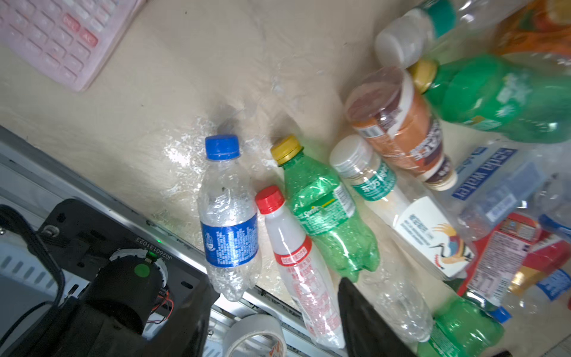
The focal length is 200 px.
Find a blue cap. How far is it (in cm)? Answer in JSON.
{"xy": [223, 146], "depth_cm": 17.4}
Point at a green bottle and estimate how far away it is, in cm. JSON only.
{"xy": [318, 197], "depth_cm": 19.3}
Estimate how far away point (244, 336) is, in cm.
27.0
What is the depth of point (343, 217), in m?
0.191
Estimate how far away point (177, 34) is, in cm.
17.5
